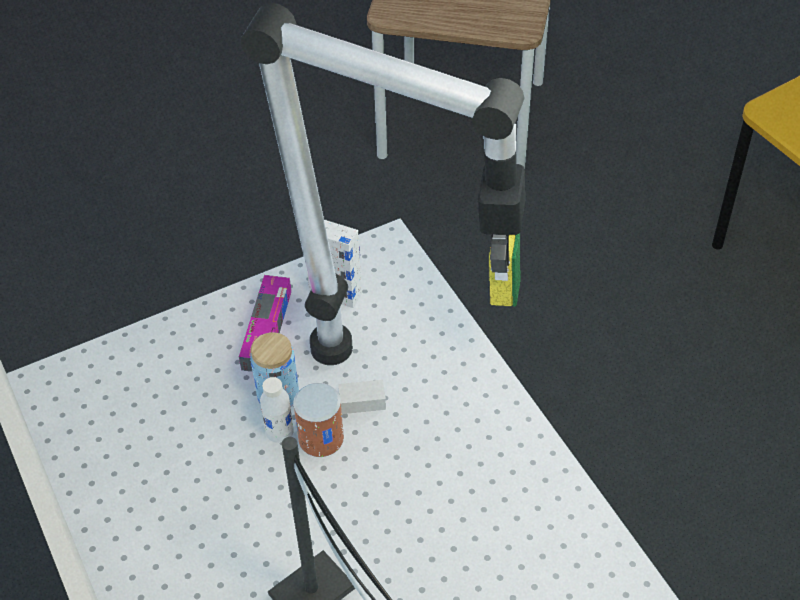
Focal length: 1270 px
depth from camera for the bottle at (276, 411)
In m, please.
2.00 m.
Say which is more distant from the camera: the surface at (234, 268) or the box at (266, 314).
The surface at (234, 268).
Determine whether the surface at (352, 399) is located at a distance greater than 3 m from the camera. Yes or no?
No.
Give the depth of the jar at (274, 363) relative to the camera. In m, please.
2.01 m.
